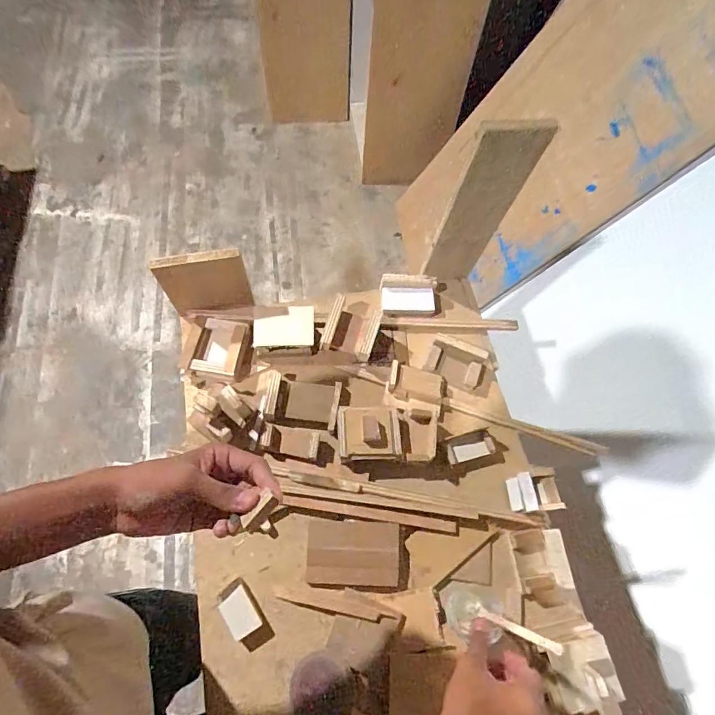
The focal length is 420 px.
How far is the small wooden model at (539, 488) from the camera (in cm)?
63.2
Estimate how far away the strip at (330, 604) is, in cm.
59.1
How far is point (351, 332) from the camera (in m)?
0.695
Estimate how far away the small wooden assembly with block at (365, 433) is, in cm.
66.5
